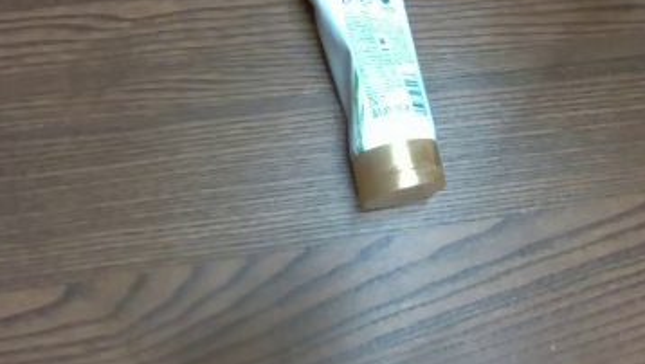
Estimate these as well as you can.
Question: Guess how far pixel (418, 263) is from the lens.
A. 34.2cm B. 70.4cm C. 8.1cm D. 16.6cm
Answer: A

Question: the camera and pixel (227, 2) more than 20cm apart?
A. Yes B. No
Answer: A

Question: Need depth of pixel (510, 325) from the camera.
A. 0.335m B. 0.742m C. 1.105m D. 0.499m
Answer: A

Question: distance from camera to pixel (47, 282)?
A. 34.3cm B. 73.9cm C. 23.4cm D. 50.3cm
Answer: A

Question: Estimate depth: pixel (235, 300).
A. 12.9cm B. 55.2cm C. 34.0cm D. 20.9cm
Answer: C

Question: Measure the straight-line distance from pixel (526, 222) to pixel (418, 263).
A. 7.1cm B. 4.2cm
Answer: A

